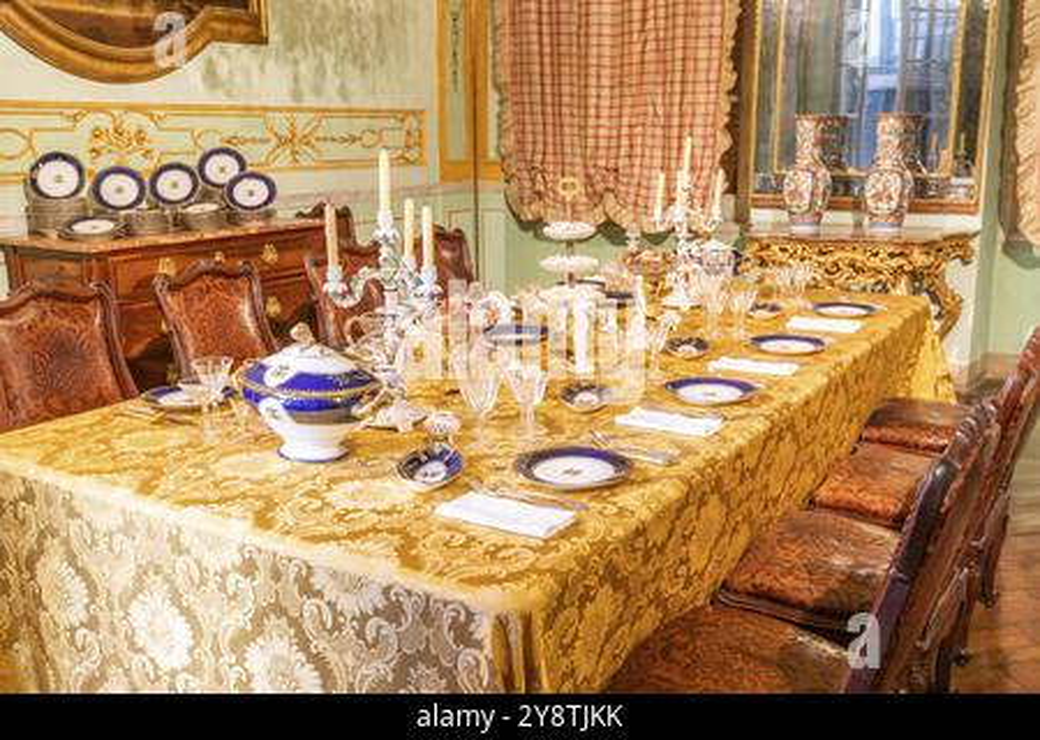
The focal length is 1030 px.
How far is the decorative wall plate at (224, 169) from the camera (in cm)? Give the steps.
Endpoints: (201, 181), (239, 152)
True size: about 18.5 cm
Apparent size = sqrt((239 - 201)^2 + (181 - 152)^2) = 48 px
Depth = focal length * true size / apparent size = 1030 * 18.5 / 48 = 397.0 cm
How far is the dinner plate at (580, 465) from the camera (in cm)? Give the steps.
Endpoints: (515, 466), (631, 466)
True size: about 17.9 cm
Apparent size = 631 - 515 = 116 px
Depth = focal length * true size / apparent size = 1030 * 17.9 / 116 = 158.9 cm
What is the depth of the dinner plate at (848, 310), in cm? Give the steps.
Endpoints: (812, 309), (877, 309)
True size: about 18.4 cm
Apparent size = 877 - 812 = 65 px
Depth = focal length * true size / apparent size = 1030 * 18.4 / 65 = 291.6 cm
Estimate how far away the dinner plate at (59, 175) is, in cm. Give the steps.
Endpoints: (28, 175), (85, 175)
True size: about 18.9 cm
Apparent size = 85 - 28 = 57 px
Depth = focal length * true size / apparent size = 1030 * 18.9 / 57 = 341.5 cm
